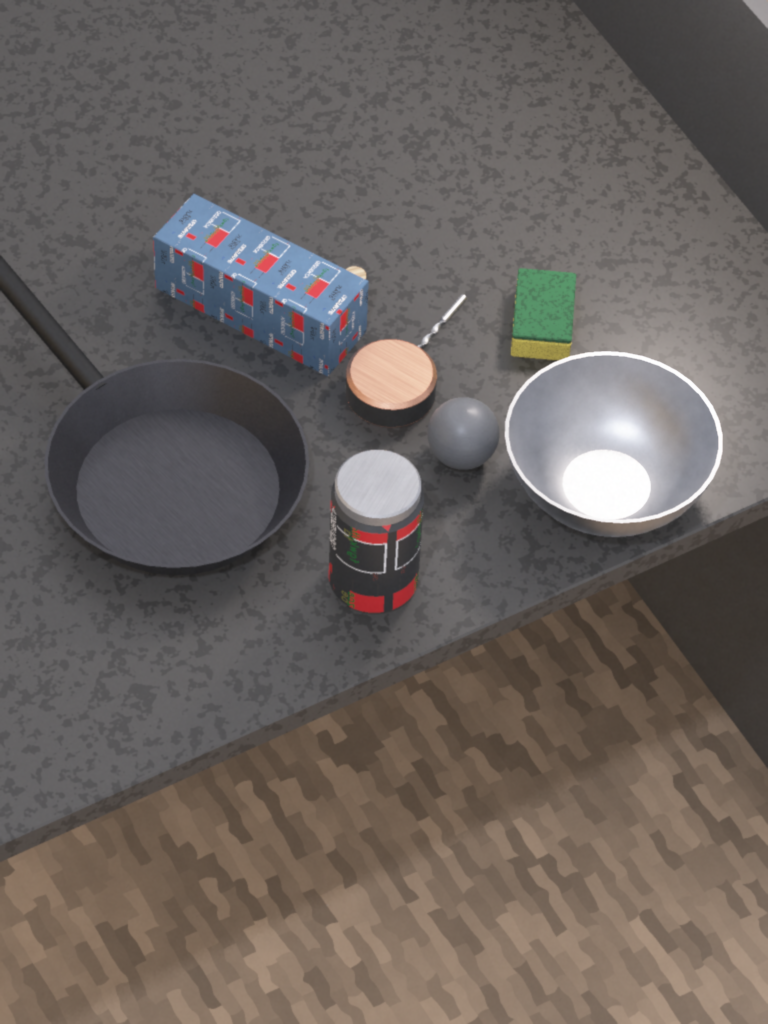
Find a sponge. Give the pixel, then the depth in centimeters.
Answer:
(543,314), 292.0 centimeters

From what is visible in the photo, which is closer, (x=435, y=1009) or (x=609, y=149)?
(x=609, y=149)

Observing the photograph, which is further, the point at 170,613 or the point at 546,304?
the point at 546,304

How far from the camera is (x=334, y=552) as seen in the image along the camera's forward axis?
106.39 inches

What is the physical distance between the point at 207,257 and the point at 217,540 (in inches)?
11.37

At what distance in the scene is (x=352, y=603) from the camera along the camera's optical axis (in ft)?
8.97

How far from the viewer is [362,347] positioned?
113.70 inches

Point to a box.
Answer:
[260, 284]

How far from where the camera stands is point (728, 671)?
3534mm

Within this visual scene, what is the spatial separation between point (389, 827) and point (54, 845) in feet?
1.24

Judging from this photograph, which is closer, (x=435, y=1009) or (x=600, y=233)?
(x=600, y=233)

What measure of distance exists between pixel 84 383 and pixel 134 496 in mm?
120

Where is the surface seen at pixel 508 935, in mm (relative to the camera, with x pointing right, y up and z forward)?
(138, -469, 3399)

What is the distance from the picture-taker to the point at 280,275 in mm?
2883

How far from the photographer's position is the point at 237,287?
288.8cm

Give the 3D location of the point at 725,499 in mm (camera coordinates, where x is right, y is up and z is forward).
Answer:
(315, 12, 2834)

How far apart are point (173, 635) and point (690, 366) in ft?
1.90

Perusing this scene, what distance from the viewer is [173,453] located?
9.320 ft

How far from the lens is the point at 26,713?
266.9cm
